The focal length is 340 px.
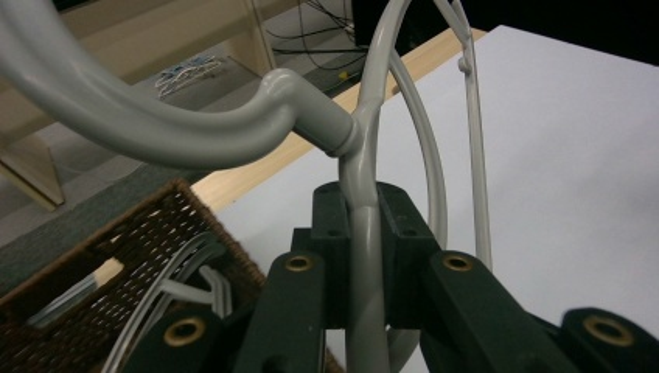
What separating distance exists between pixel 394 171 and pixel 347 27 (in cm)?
167.5

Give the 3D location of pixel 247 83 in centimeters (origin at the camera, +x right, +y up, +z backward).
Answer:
(-45.3, 57.5, -187.2)

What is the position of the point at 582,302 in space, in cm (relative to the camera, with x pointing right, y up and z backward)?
(23.5, -10.8, -31.1)

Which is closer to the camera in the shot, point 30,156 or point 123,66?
point 123,66

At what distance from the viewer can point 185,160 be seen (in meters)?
0.068

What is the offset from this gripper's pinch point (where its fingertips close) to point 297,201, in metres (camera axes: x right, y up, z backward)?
(-0.050, -0.012, -0.320)

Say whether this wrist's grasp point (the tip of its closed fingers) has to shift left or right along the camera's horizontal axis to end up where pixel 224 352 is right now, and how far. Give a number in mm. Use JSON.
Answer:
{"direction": "left", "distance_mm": 28}

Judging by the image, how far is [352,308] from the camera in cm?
8.0

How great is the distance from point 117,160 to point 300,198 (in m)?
1.524

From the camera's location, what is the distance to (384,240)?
8.4cm

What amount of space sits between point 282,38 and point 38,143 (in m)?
1.387

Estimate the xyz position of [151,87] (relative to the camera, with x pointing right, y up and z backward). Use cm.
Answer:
(-101.4, 56.3, -191.1)

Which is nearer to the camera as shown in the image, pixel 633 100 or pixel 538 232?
pixel 538 232

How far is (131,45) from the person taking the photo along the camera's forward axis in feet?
3.836

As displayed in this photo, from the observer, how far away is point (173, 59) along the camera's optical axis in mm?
1304

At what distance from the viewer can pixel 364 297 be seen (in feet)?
0.261

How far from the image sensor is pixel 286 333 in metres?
0.051

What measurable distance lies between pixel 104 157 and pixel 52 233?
0.431m

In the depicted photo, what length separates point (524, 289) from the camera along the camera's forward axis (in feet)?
1.068

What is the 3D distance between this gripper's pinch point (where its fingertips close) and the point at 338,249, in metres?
0.040

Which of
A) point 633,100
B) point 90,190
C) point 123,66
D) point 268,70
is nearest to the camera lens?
point 633,100

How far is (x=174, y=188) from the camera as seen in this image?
1.038ft

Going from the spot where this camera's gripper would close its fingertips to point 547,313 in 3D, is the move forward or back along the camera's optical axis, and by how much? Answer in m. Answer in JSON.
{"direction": "forward", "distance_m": 0.196}

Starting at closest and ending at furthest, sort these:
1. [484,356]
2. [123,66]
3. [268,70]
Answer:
1. [484,356]
2. [123,66]
3. [268,70]

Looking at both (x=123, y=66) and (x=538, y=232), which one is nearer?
(x=538, y=232)

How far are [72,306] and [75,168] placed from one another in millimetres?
1646

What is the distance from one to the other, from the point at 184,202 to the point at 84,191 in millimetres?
1502
